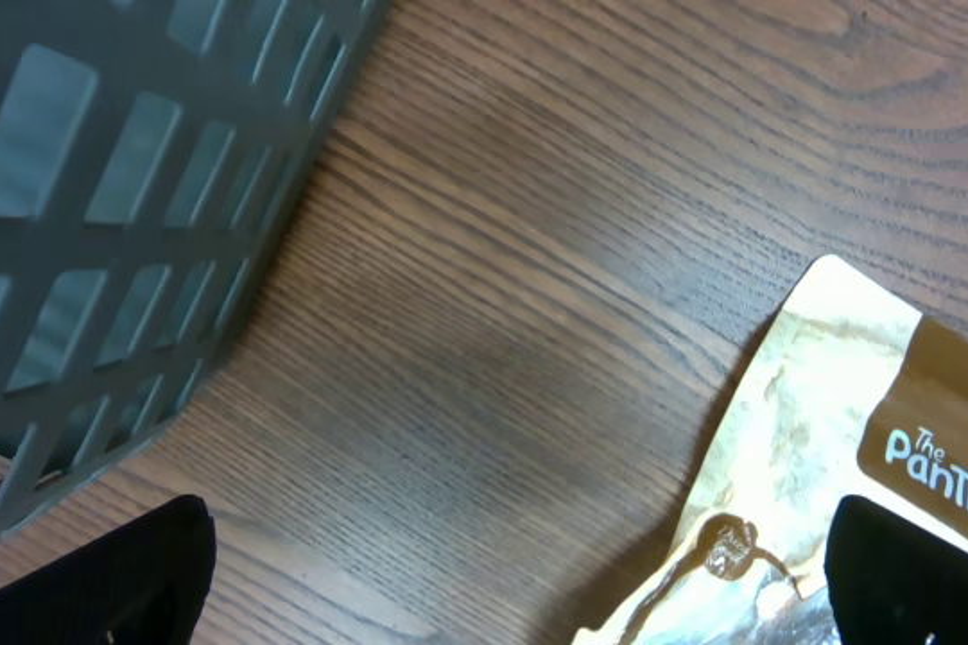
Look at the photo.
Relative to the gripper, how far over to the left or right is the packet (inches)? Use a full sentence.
For the fingers to line up with the packet, the hand should shift 5.1 in right.
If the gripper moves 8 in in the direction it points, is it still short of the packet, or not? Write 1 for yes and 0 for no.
0
